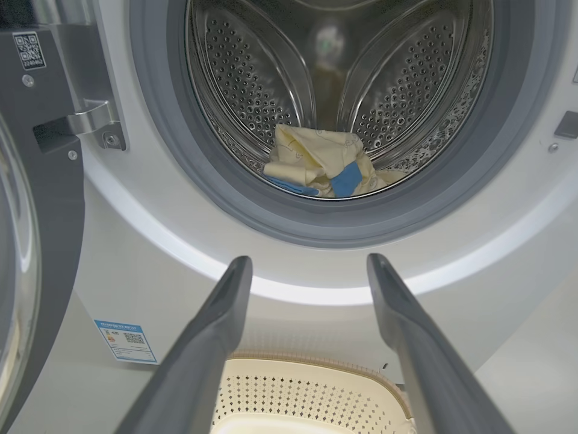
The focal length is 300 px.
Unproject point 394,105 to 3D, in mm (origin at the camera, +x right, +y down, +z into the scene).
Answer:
(185, -196, 499)

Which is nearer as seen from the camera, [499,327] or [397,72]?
[499,327]

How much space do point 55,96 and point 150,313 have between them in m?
0.262

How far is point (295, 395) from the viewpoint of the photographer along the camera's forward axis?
38.9 centimetres

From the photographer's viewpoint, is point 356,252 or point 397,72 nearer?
point 356,252

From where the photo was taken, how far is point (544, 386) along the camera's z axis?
18.88 inches

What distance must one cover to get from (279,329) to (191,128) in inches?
9.97

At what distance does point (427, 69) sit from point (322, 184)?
284 millimetres

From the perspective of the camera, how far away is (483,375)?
1.606 feet

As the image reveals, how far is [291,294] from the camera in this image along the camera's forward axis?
13.10 inches

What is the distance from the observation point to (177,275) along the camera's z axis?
1.029 feet

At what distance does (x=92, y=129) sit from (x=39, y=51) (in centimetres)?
5.9

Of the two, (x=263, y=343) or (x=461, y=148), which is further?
(x=263, y=343)

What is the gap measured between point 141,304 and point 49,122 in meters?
0.230

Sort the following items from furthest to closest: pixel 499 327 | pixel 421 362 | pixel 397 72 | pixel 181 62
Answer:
pixel 397 72 > pixel 499 327 > pixel 181 62 > pixel 421 362

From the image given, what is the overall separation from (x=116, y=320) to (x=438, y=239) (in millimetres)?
392

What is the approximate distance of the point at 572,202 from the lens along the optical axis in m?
0.228

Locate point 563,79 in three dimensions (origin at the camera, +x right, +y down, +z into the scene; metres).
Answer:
(0.196, -0.098, 0.189)

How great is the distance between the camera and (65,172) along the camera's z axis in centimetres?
19.7

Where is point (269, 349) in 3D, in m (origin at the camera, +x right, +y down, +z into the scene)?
(-0.025, 0.174, 0.389)

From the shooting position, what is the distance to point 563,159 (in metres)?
0.222

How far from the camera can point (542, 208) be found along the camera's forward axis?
0.802 feet

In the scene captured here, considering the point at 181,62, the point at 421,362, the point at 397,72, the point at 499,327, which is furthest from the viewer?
the point at 397,72
